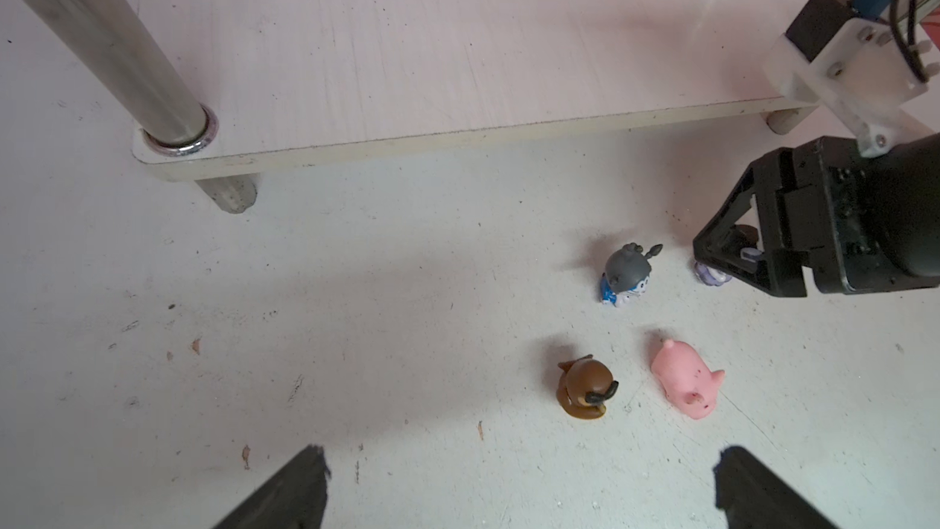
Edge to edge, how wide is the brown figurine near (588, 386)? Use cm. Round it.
3 cm

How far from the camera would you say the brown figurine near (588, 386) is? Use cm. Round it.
22 cm

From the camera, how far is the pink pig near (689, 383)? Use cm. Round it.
25 cm

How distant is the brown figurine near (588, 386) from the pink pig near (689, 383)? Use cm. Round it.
8 cm

